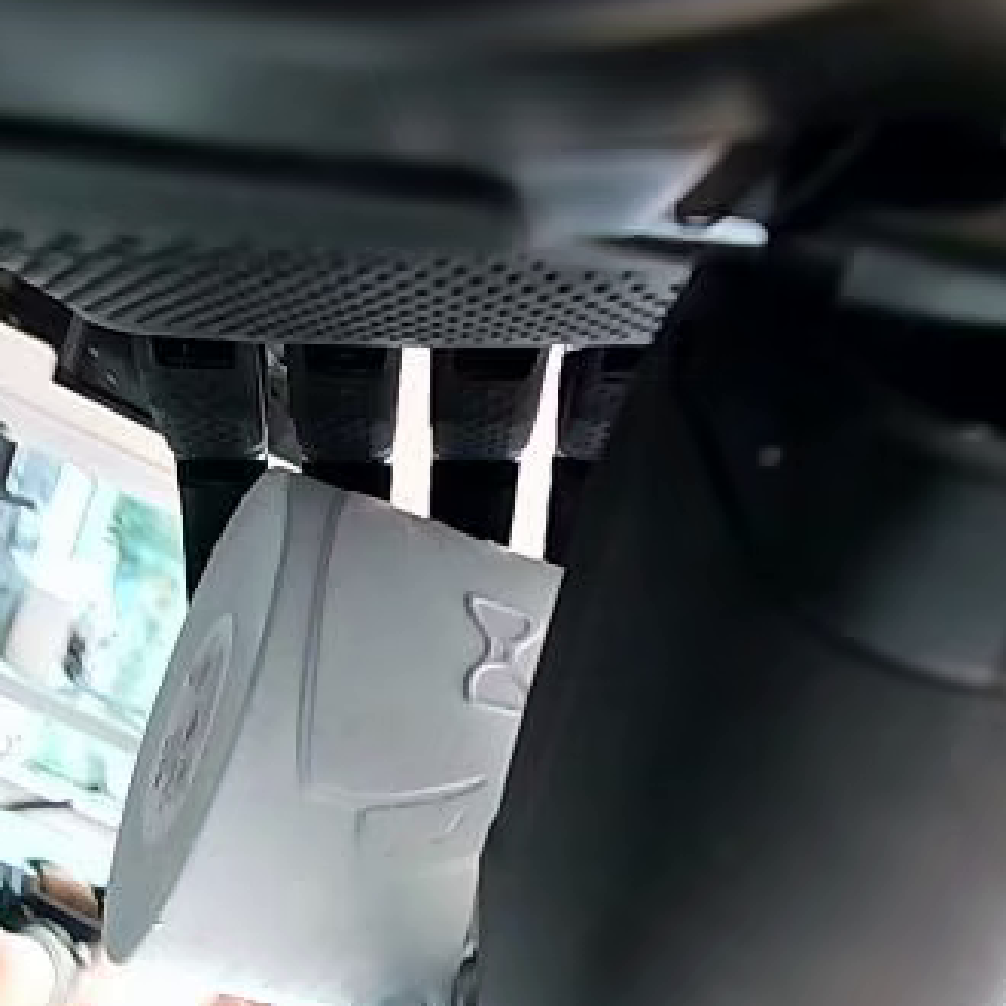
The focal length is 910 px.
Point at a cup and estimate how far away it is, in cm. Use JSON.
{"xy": [333, 742], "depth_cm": 10.1}
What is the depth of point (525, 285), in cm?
7.6
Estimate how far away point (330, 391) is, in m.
0.13
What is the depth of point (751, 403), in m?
0.05
